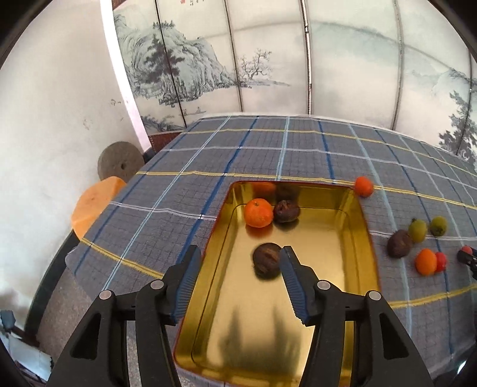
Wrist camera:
Query: The orange fruit seen at (257, 211): how wide?
Result: 4 cm
Query: Which is nearer to the camera, would you say: the orange fruit seen at (257, 211) or the dark brown fruit seen at (265, 254)?
Result: The dark brown fruit
Query: Now find how far the dark brown fruit seen at (265, 254) is from the orange fruit seen at (257, 211).
Result: 6 cm
